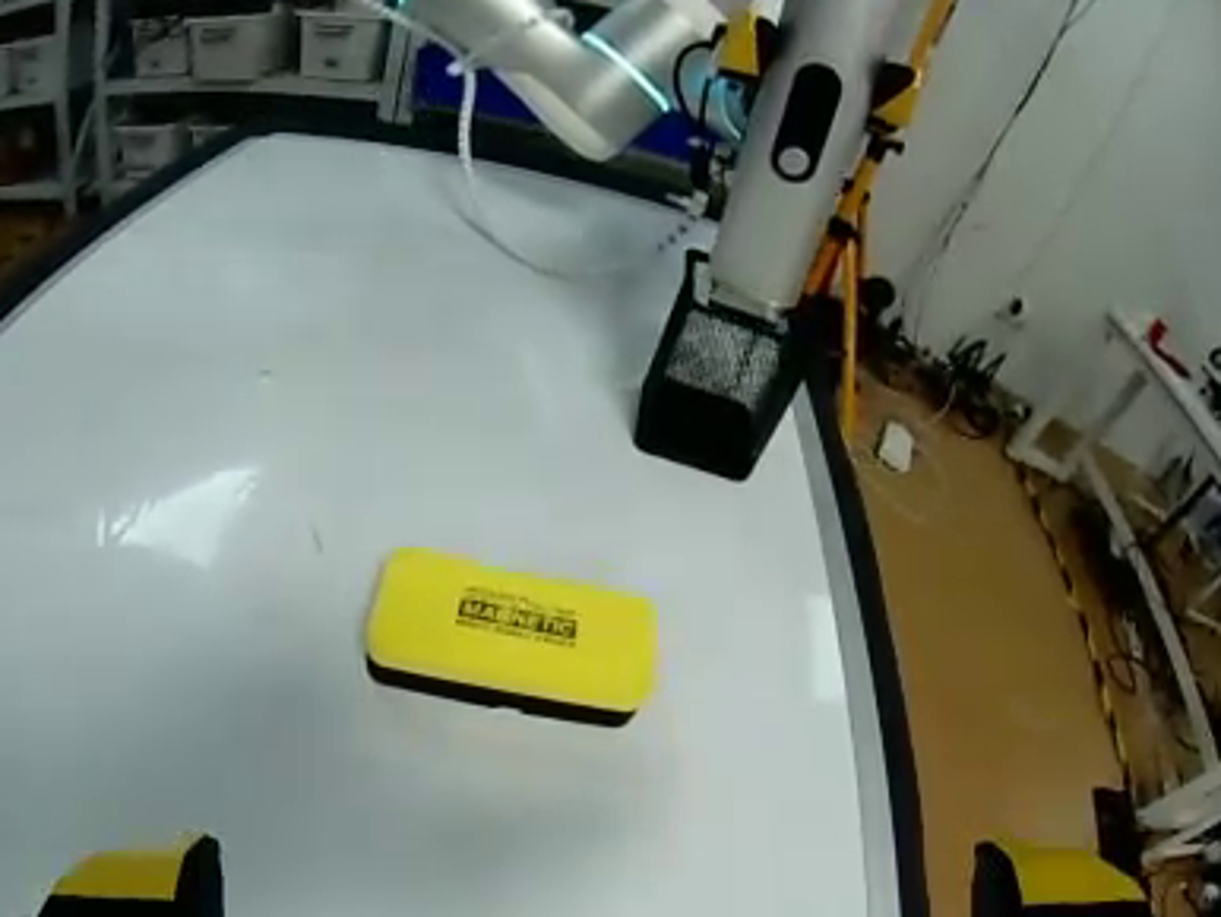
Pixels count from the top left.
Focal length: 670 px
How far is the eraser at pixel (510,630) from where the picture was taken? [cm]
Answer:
25.4 centimetres
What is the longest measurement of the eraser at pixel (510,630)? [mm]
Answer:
115 millimetres
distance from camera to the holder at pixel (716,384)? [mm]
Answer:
342 millimetres
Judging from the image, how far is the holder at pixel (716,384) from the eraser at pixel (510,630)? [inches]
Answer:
7.0 inches
